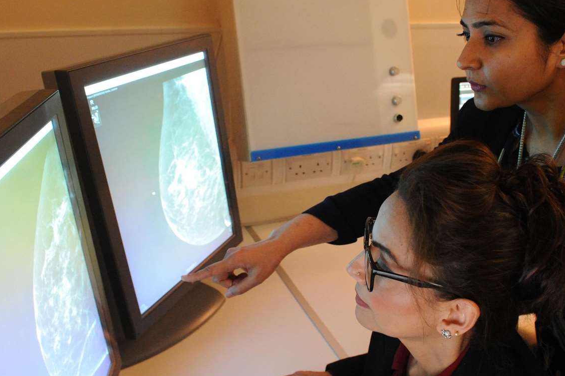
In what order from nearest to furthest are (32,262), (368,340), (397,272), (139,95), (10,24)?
1. (32,262)
2. (397,272)
3. (139,95)
4. (368,340)
5. (10,24)

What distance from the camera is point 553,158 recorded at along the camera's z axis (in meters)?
0.86

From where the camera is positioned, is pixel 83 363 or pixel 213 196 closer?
pixel 83 363

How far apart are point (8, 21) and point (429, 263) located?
45.0 inches

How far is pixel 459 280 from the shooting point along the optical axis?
0.68 m

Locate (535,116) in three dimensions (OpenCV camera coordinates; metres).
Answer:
(0.46, -0.13, 0.98)

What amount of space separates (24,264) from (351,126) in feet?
3.53

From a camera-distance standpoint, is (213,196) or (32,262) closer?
(32,262)

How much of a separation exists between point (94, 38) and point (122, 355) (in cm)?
79

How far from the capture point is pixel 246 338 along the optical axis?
111 centimetres

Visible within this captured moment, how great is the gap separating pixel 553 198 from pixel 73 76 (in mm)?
653

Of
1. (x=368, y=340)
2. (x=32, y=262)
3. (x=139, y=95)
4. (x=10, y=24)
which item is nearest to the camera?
(x=32, y=262)

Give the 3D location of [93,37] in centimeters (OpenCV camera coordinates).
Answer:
(-47, -37, 140)

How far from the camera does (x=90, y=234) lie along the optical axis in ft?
2.70

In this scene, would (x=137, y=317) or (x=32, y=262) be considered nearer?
(x=32, y=262)

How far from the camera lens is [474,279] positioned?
2.23ft

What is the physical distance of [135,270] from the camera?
0.94 metres

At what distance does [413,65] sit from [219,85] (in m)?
0.71

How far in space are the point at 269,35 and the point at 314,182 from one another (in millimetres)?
468

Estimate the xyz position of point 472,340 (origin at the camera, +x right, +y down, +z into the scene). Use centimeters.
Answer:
(26, 21, 74)

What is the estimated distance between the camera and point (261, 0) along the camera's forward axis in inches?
54.5

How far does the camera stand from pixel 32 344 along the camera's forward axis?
59 cm

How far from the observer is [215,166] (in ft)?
3.96
